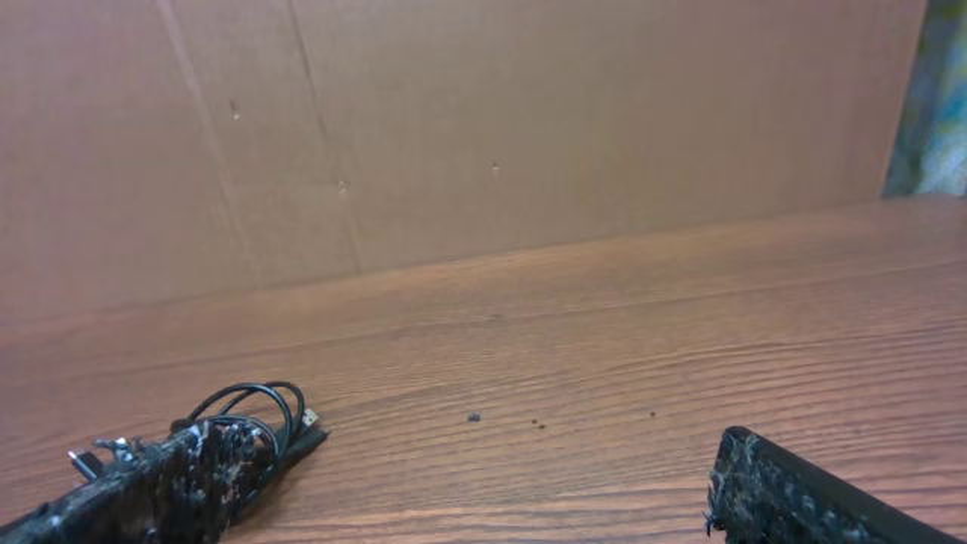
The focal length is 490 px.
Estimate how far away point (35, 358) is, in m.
0.576
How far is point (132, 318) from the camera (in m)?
0.642
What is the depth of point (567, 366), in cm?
40.7
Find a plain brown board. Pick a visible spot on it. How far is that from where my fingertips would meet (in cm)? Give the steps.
Where the fingertips would meet: at (478, 449), depth ≈ 9.5 cm
Plain brown board: at (541, 123), depth ≈ 57.8 cm
Forward = object depth − fingertip depth = 57.8 − 9.5 = 48.3 cm
Right of the fingertips ≈ 7.4 cm
Down from the fingertips ≈ -20.8 cm
Total distance = √(forward² + right² + down²) = √(48.3² + 7.4² + (-20.8)²) = 53.1 cm
